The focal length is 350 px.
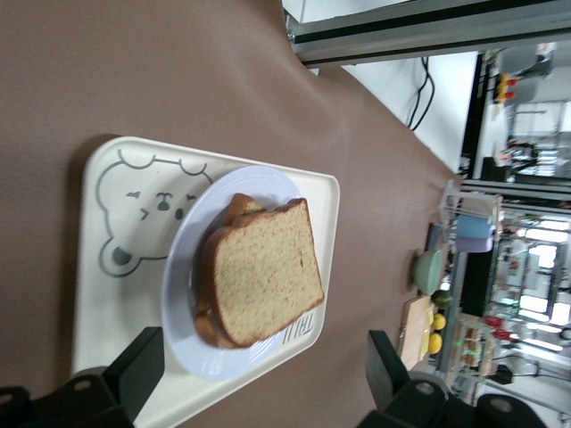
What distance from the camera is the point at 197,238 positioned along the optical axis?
0.956ft

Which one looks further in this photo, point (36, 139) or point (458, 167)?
point (458, 167)

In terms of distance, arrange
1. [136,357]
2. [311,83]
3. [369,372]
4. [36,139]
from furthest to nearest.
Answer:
[311,83], [36,139], [369,372], [136,357]

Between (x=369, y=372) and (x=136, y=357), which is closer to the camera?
(x=136, y=357)

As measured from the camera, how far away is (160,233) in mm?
300

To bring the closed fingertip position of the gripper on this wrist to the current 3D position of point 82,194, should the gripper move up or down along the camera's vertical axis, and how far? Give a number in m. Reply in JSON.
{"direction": "up", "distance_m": 0.079}

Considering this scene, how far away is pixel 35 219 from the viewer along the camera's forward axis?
0.732ft

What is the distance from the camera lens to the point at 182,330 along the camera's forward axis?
0.294m

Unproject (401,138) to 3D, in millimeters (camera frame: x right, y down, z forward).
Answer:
(255, -179, 779)

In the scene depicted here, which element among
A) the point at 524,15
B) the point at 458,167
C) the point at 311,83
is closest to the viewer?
the point at 524,15

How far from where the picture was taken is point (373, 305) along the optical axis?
786 mm

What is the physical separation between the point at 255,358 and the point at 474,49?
39.0cm

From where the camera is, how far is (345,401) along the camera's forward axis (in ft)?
2.380

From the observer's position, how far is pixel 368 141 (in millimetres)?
635

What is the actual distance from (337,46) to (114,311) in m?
0.326

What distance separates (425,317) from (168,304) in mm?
1114

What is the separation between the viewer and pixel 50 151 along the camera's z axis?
0.738 feet

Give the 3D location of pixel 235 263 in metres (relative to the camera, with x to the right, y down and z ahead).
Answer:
(-0.042, 0.036, 0.277)

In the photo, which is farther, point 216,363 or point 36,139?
point 216,363

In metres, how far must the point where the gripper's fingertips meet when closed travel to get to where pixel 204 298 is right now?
0.118

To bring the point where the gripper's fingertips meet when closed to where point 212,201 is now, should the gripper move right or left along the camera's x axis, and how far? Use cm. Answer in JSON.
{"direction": "left", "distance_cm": 5.5}

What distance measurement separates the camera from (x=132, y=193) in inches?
10.79

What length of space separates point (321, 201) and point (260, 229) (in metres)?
0.233

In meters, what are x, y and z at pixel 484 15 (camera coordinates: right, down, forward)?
(0.157, -0.162, 0.275)

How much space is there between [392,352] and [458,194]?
123.8cm

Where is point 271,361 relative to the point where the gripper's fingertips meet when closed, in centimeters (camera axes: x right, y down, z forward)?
(-1.2, 13.4, 30.6)

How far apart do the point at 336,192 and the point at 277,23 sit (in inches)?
9.87
